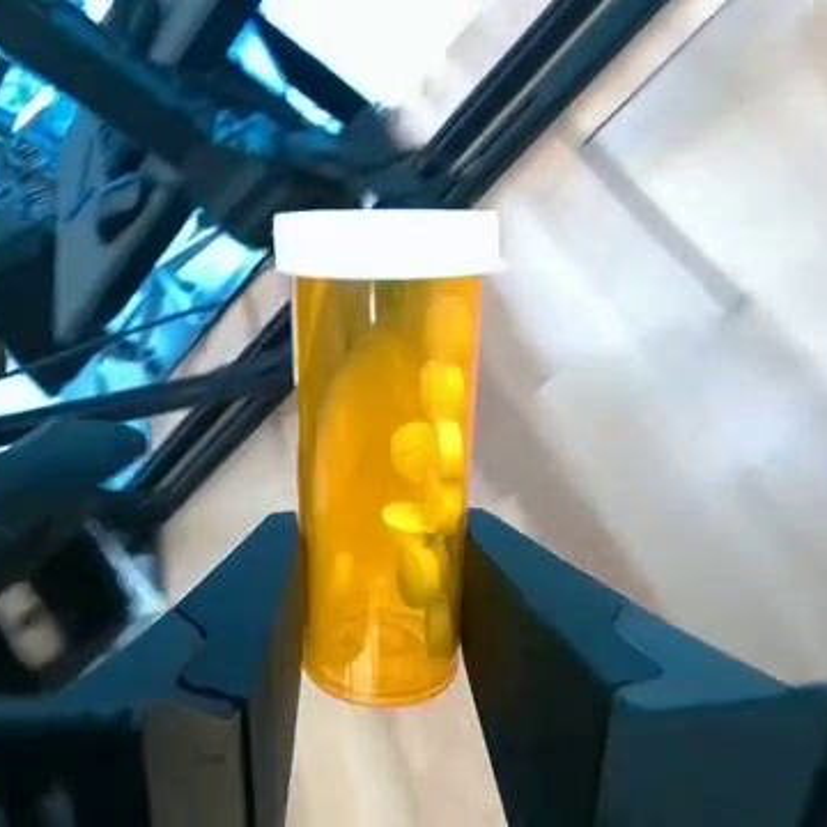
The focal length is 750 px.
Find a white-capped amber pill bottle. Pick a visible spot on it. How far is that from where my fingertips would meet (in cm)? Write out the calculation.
Where the fingertips would meet: at (385, 540), depth ~ 10.9 cm
White-capped amber pill bottle: at (387, 267), depth ~ 8.4 cm
Ahead = object depth - fingertip depth = 8.4 - 10.9 = -2.5 cm
Right of the fingertips ~ -0.2 cm
Down from the fingertips ~ -3.5 cm
Straight-line distance = sqrt(ahead**2 + right**2 + down**2) = sqrt((-2.5)**2 + (-0.2)**2 + (-3.5)**2) = 4.3 cm
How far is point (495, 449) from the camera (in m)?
0.468
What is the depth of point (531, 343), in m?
0.475
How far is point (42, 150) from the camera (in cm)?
255.8
